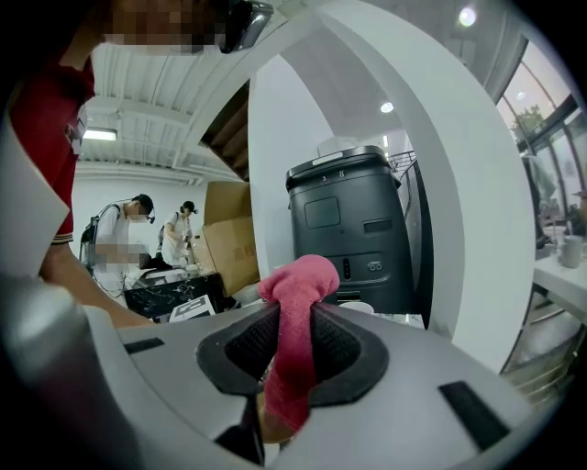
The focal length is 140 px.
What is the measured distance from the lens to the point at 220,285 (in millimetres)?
756

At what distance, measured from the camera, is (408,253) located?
1.578 ft

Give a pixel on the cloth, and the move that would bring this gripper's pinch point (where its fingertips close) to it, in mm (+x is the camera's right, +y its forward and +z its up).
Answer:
[295,304], offset (7, -12, 2)

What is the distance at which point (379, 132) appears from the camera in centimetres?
346.0

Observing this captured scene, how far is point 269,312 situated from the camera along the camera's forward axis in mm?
85

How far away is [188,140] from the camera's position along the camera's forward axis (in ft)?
5.129

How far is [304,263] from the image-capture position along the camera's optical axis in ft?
0.377

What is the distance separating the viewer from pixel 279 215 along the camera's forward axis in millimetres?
891

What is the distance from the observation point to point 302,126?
55.34 inches

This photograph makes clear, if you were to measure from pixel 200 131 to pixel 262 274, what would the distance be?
217.1 centimetres

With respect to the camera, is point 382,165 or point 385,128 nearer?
point 382,165

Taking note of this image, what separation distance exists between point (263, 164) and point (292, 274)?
0.906 meters

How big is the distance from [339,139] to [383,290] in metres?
1.738

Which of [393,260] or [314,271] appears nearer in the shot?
[314,271]

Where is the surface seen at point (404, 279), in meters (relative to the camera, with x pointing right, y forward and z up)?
(0.446, 0.465, -0.186)

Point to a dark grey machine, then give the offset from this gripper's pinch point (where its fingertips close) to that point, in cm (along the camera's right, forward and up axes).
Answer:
[353, 221], offset (24.5, 43.1, 10.4)

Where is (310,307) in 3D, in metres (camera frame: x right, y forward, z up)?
(0.011, 0.095, -0.055)

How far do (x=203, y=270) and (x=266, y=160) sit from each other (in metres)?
0.826

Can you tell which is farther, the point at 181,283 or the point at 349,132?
the point at 349,132
